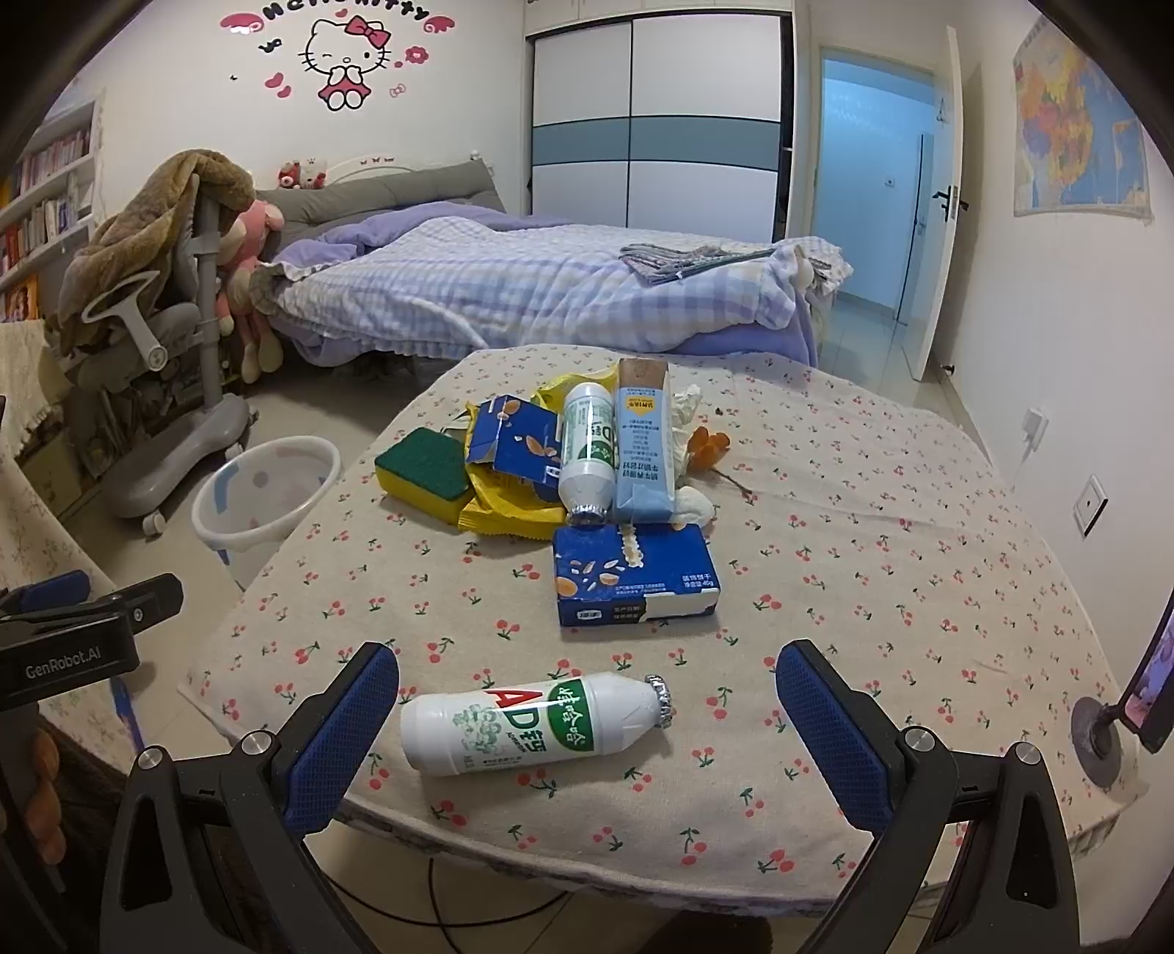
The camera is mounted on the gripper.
**Which side of the image would the green-yellow sponge move toward on its way to the blue box at (635, 577), the left or the right?**
right

**The white AD bottle doesn't move, so does the yellow wrapper have to travel farther from the camera or closer to the camera to get to it?**
closer

**Direction in the image for moving the white AD bottle to the yellow wrapper? Answer up or down.**
up

**To reach the white AD bottle in this image, which way should the light-blue carton at (644, 441) go vertically?**
down

**For the green-yellow sponge, the stationary target, which direction must the light-blue carton at (644, 441) be moved horizontally in the image?**
left

